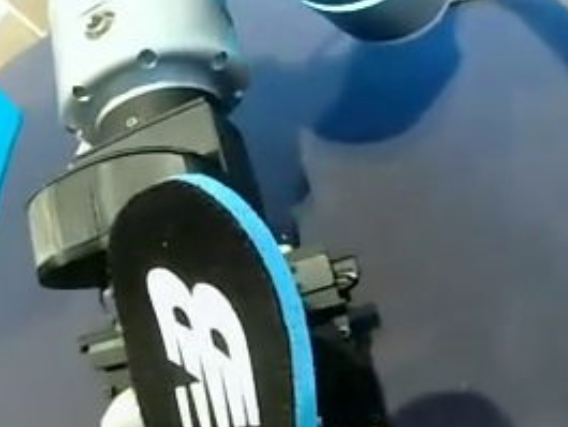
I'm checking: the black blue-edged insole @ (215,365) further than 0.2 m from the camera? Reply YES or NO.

NO

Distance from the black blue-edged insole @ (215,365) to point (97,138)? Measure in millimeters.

About 138 mm, straight-line.

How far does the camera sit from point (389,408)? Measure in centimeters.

Depth: 20.7 cm.

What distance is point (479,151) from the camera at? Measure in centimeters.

28.0 cm or so.

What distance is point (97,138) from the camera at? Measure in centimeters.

Roughly 19.3 cm.

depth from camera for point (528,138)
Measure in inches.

Depth: 10.8 in.

